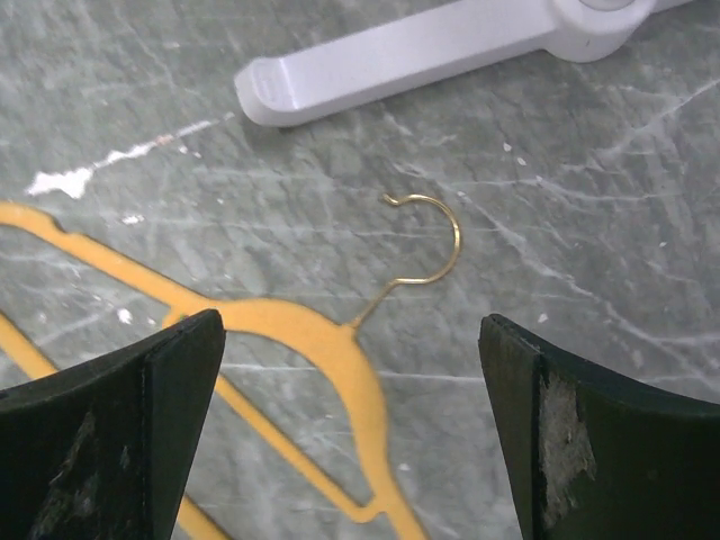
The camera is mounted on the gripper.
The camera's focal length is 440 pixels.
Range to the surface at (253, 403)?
~23.8 cm.
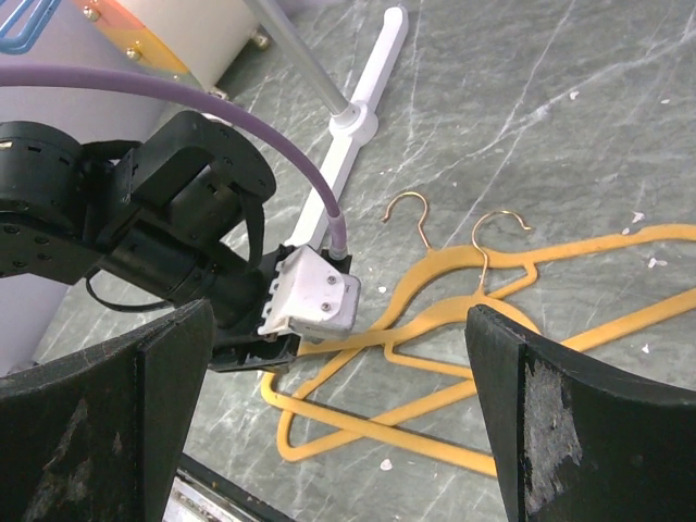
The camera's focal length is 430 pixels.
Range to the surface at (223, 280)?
~30.3 cm.
